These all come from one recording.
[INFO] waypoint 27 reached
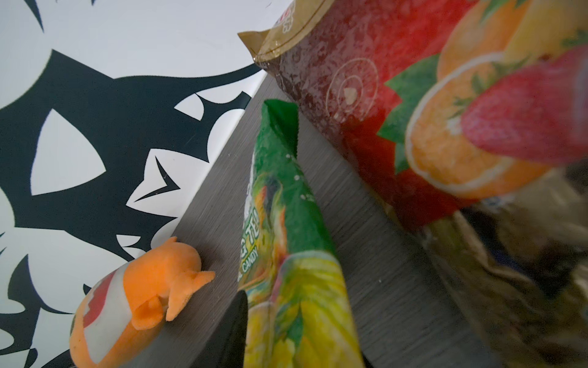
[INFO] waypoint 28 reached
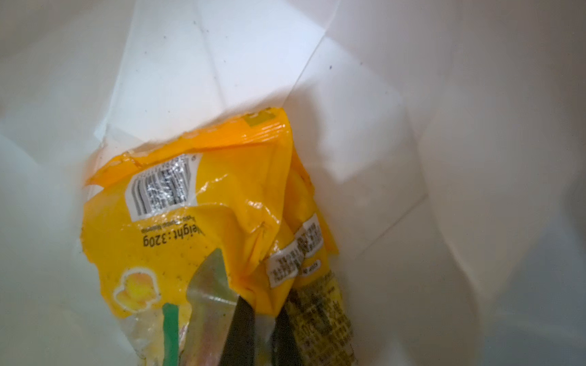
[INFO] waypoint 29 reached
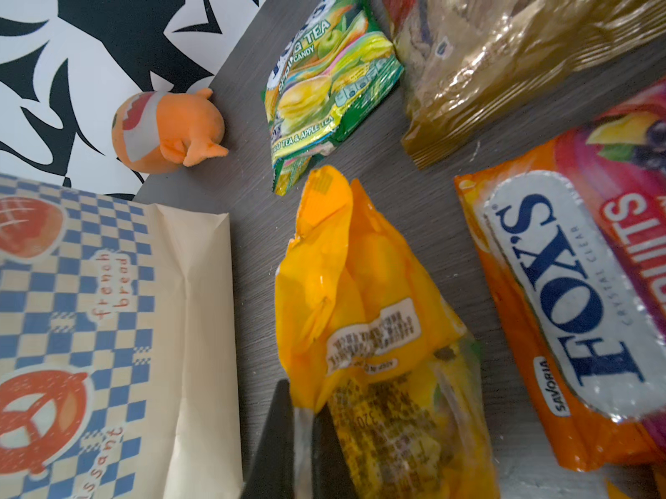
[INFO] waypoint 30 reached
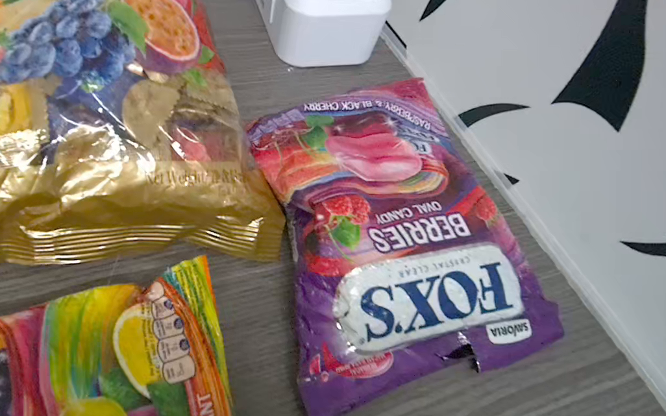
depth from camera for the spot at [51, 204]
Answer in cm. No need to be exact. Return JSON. {"answer_cm": 16}
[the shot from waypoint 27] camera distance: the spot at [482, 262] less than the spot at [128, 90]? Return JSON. {"answer": true}
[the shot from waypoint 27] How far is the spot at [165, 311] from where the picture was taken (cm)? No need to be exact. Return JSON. {"answer_cm": 24}
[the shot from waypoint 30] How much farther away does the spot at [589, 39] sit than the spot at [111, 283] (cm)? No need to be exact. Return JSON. {"answer_cm": 14}
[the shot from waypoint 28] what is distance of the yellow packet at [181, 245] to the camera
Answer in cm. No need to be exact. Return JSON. {"answer_cm": 9}
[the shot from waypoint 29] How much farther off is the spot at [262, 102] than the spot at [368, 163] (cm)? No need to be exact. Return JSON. {"answer_cm": 10}
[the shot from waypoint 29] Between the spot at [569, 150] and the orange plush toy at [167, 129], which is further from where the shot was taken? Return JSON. {"answer": "orange plush toy at [167, 129]"}
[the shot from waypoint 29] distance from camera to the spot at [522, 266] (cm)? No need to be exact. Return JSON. {"answer_cm": 14}
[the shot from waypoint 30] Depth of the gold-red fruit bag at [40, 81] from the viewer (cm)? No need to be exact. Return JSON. {"answer_cm": 16}
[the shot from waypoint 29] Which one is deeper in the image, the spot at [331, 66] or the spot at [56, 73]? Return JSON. {"answer": "spot at [56, 73]"}
